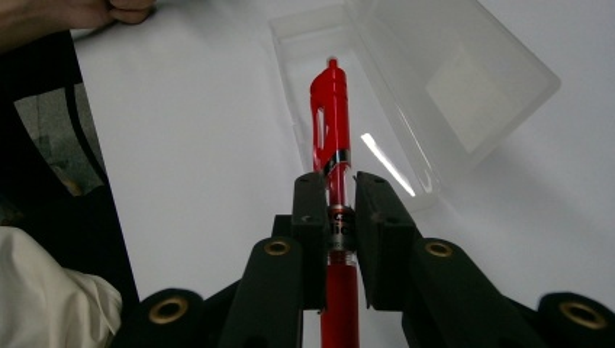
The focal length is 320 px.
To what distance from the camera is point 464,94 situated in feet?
0.546

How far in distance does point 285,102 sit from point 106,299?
0.225 meters

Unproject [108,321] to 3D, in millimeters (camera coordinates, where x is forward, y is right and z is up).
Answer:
(254, -162, -120)

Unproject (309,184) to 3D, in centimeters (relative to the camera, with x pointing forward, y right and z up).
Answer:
(9.3, 0.1, -0.3)

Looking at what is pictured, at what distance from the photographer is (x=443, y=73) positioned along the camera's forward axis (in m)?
0.182

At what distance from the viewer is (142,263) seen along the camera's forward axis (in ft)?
0.633

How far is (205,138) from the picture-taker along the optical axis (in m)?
0.245

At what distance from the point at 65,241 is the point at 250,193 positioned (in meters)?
0.232

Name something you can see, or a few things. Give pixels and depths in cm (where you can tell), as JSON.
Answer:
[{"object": "open clear case", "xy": [464, 80]}, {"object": "red pen", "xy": [332, 123], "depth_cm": 11.7}]

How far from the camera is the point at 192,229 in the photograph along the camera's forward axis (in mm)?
202

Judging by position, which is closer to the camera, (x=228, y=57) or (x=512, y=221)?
(x=512, y=221)

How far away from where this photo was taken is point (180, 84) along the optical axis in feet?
0.940

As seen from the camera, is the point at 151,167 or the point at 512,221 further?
the point at 151,167

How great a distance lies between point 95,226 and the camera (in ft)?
1.046

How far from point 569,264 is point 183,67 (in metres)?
0.326

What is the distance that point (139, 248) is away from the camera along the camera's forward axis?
199 millimetres

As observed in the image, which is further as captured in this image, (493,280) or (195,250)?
(195,250)
